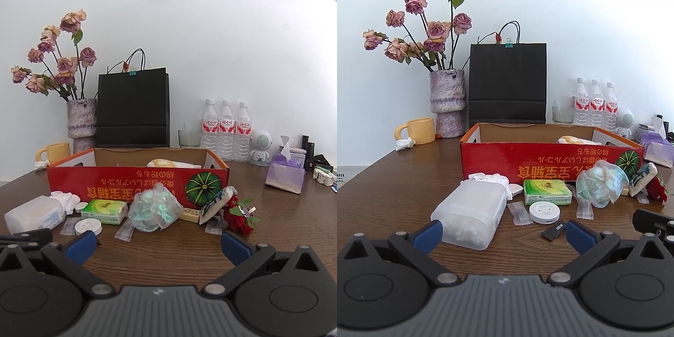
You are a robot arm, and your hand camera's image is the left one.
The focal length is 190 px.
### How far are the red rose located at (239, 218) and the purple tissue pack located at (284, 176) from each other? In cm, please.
My estimate is 25.8 cm.

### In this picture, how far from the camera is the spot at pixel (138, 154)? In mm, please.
The depth is 531 mm.

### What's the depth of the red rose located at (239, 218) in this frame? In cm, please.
The camera is 24.3 cm from the red rose located at (239, 218).

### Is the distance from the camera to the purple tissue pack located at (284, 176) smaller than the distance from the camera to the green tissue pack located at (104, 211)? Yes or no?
no

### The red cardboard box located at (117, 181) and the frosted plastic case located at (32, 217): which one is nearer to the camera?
The frosted plastic case is closest.

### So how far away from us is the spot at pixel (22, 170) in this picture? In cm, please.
The depth is 88.9 cm.

